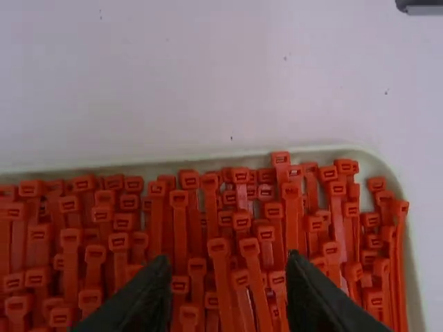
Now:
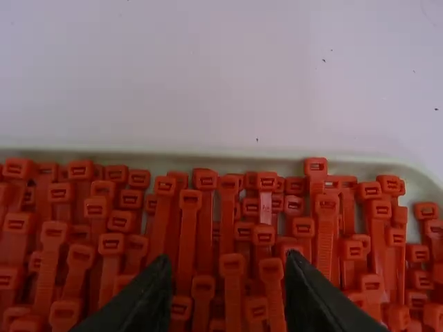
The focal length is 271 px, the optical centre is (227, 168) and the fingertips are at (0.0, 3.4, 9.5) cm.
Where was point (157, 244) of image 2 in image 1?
[156, 238]
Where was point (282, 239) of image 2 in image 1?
[257, 221]
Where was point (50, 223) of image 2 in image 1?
[66, 230]
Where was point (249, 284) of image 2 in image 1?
[233, 260]
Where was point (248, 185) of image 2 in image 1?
[226, 180]
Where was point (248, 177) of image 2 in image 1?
[225, 173]
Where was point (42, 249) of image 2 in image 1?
[63, 252]
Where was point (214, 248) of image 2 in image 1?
[203, 235]
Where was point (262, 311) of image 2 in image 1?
[245, 280]
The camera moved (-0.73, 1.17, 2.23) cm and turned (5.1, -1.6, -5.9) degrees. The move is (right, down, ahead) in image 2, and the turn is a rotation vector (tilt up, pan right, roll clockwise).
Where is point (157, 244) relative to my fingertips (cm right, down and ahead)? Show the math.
Match in image 1: (156, 238)
Lens distortion: small
With the camera's turn undone = (156, 238) rotated by (-5.1, 1.6, 5.9) degrees = (154, 256)
Parallax in y = 256 - 244 = 12 px
Pixels from centre = 256 - 168 = 88 px
Depth = (focal length × move down - pixels from centre × move ahead) / parallax = (271 × 1.17 - 88 × 2.23) / 12 = (317.07 - 196.24) / 12 = 120.83 / 12 = 10.1 cm
Right of the camera = (x - centre x) × depth / focal length = (157 - 227) × 10.1 / 271 = -2.6 cm
Down from the camera = (y - centre y) × depth / focal length = (244 - 168) × 10.1 / 271 = 2.8 cm
Offset = (right, down, depth) - fingertips = (-2.6, 2.8, 10.1) - (0.0, 3.4, 9.5) = (-2.6, -0.6, 0.6) cm
Would closing now pinch that exact spot? maybe
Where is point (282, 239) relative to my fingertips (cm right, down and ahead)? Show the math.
Match in image 1: (257, 221)
Lens distortion: small
With the camera's turn undone = (257, 221) rotated by (-5.1, 1.6, 5.9) degrees = (258, 250)
Parallax in x = 258 - 282 = -24 px
Pixels from centre = 258 - 227 = 31 px
Depth = (focal length × move right - pixels from centre × move ahead) / parallax = (271 × (-0.73) - 31 × 2.23) / (-24) = (-197.83 - 69.13) / (-24) = -266.96 / (-24) = 11.1 cm
Right of the camera = (x - centre x) × depth / focal length = (282 - 227) × 11.1 / 271 = 2.3 cm
Down from the camera = (y - centre y) × depth / focal length = (239 - 168) × 11.1 / 271 = 2.9 cm
Offset = (right, down, depth) - fingertips = (2.3, 2.9, 11.1) - (0.0, 3.4, 9.5) = (2.3, -0.5, 1.6) cm
Would closing now pinch that exact spot? no
